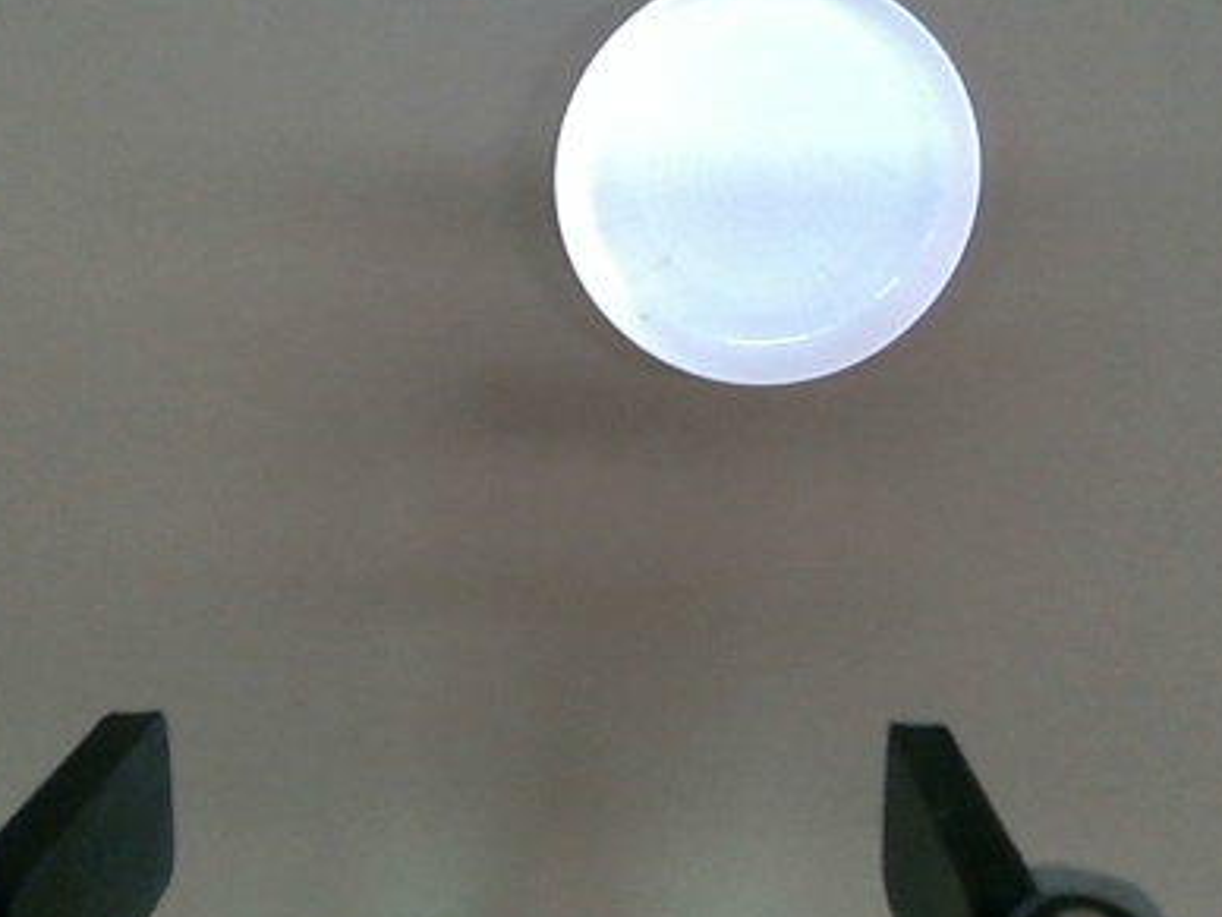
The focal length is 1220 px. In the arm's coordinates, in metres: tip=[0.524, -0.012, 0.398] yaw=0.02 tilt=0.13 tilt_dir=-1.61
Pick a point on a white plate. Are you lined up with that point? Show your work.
White plate: at (770, 152)
Going straight down, the gripper lands at: (591, 224)
Error right in the image: about 0.080 m
Error up in the image: about 0.030 m
Image right, in the arm's axes = (cos(yaw), sin(yaw)) = (cos(0.02), sin(0.02)) = (1.000, 0.020)
Image up, in the arm's axes = (-sin(yaw), cos(yaw)) = (-0.020, 1.000)
Move = error right * image right + error up * image up = 0.080 * (1.000, 0.020) + 0.030 * (-0.020, 1.000) = (0.079, 0.032) m
New position = tip + move = (0.524, -0.012) + (0.079, 0.032) = (0.603, 0.020) m
Distance to move = sqrt(0.079^2 + 0.032^2) = 0.085 m
Lined up (within 0.02 m)? 0.085 >= 0.02, so no
